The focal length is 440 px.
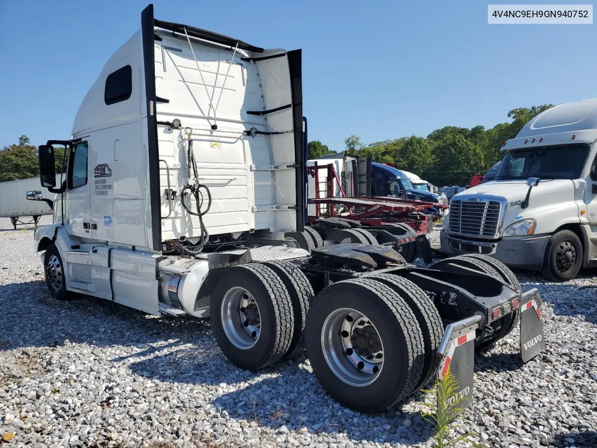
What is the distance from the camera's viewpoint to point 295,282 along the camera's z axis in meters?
4.38

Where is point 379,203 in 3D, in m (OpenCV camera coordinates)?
(2.11, -0.52, 11.39)

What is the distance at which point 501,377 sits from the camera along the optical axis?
4.02m

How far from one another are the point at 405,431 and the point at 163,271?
3.37m

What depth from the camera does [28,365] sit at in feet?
15.7

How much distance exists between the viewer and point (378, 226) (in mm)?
10359

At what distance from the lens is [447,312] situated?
13.0ft

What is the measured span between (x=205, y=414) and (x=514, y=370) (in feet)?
9.42

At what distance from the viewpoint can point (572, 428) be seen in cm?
318

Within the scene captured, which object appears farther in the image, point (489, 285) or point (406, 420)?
point (489, 285)

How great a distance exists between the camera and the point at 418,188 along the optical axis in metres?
24.0

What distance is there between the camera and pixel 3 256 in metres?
14.3

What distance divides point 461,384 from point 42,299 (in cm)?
724

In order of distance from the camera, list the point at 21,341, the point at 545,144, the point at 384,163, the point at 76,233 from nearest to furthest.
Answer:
the point at 21,341, the point at 76,233, the point at 545,144, the point at 384,163

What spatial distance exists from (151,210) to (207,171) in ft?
3.27

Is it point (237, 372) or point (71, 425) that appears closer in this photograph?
point (71, 425)

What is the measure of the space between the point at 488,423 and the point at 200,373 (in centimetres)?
261

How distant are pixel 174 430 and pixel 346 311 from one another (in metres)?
1.60

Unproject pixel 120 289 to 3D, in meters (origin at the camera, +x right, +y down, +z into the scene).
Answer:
(-2.43, 0.89, 6.02)

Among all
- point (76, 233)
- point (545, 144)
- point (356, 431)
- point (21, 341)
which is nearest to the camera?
point (356, 431)

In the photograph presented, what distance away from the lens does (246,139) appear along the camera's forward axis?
6.39m

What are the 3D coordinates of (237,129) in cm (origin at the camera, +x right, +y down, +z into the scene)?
(-87, -135, 630)

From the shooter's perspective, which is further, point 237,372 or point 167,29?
point 167,29
